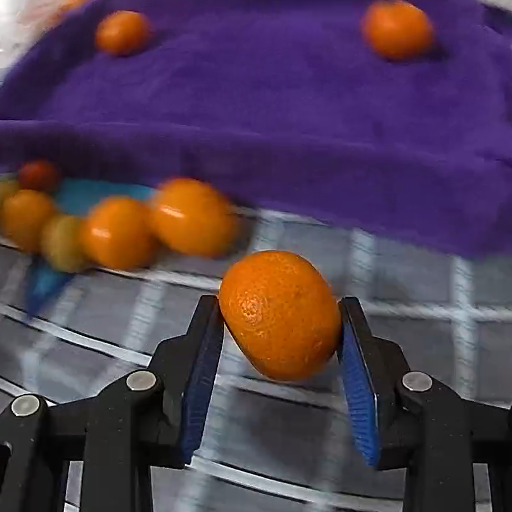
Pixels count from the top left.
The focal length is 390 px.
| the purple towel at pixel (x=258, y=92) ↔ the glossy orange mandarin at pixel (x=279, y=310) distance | 16.5 cm. |
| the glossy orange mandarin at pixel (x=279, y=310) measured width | 2.9 cm. |
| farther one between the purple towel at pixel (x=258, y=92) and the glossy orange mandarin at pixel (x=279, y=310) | The purple towel. |
